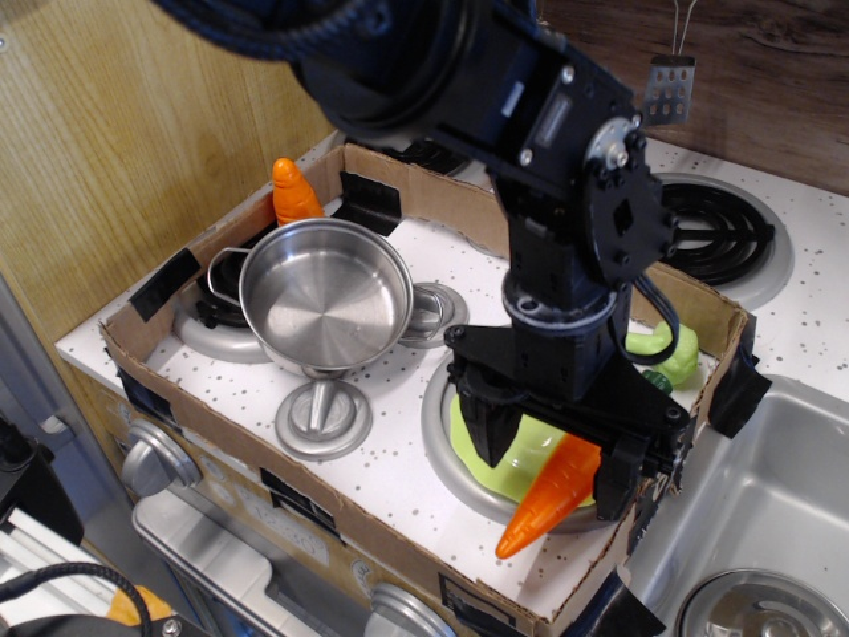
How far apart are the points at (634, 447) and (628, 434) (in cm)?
0.5
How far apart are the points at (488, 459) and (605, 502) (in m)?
0.057
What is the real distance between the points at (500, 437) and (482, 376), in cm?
4.0
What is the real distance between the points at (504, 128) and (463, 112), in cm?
1.9
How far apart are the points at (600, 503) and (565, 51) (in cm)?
19.6
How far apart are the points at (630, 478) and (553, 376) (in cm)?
5.0
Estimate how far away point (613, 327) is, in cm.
30.2
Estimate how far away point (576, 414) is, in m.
0.318
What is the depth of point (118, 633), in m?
0.269
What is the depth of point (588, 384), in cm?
29.9
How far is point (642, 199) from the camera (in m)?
0.243
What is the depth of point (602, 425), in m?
0.313
